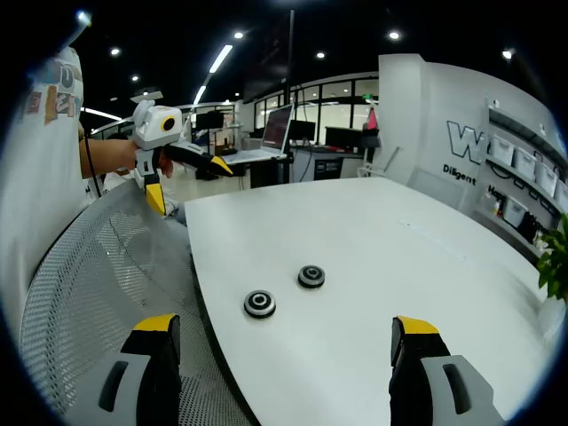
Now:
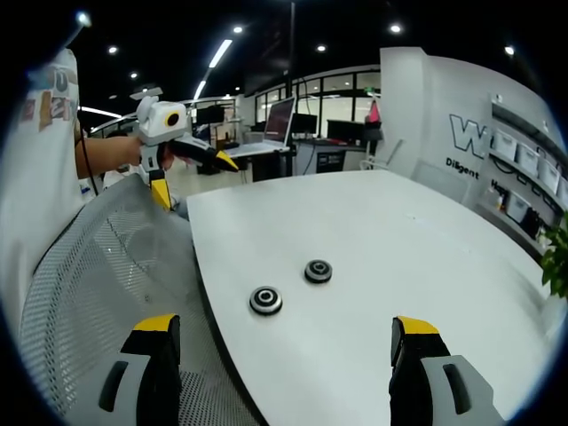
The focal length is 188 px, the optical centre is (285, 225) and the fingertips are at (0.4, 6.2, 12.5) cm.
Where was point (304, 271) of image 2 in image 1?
[298, 276]
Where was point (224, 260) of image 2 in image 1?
[219, 265]
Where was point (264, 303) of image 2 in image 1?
[257, 307]
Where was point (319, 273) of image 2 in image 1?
[313, 278]
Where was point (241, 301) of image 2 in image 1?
[236, 304]
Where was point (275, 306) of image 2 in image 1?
[269, 310]
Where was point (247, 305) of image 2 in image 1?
[241, 308]
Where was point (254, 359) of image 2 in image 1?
[248, 362]
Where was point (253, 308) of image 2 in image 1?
[247, 311]
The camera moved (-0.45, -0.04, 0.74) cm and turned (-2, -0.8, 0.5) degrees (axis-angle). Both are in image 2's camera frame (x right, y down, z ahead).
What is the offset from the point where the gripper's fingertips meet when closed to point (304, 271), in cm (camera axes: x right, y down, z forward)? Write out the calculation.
Match in image 1: (298, 276)
Lens distortion: small
Without the rotation = (298, 276) rotated by (2, 0.8, -0.5) degrees = (301, 269)
Shift in x = 301 - 304 = -3 px, too small to triangulate
Estimated depth: about 28.7 cm
Right of the camera = (x - centre x) * depth / focal length = (304 - 285) * 28.7 / 188 = 2.9 cm
Down from the camera = (y - centre y) * depth / focal length = (271 - 225) * 28.7 / 188 = 7.0 cm
Offset = (right, down, depth) - fingertips = (2.9, 7.0, 28.7) - (0.4, 6.2, 12.5) = (2.5, 0.8, 16.2) cm
If I closed now, would that point be between the fingertips? no
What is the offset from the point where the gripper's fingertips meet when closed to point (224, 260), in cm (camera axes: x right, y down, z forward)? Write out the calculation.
Match in image 1: (219, 265)
Lens distortion: small
Without the rotation = (219, 265) rotated by (2, 0.8, -0.5) degrees = (223, 259)
Shift in x = 223 - 224 = -1 px, too small to triangulate
Estimated depth: about 31.5 cm
Right of the camera: about -10.9 cm
Down from the camera: about 6.1 cm
Offset = (right, down, depth) - fingertips = (-10.9, 6.1, 31.5) - (0.4, 6.2, 12.5) = (-11.3, -0.1, 19.0) cm
If I closed now, would that point be between the fingertips? no
